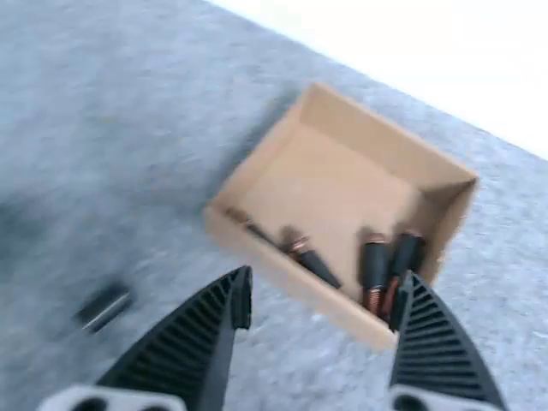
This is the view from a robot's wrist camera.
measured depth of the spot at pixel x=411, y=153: 31.7 cm
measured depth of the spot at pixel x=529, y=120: 36.0 cm
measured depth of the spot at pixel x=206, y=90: 36.6 cm
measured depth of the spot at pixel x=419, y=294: 10.8 cm
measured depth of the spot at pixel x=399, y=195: 33.8 cm
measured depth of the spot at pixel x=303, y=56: 40.2 cm
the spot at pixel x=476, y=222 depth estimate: 33.8 cm
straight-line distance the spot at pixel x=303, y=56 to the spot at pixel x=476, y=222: 23.4 cm
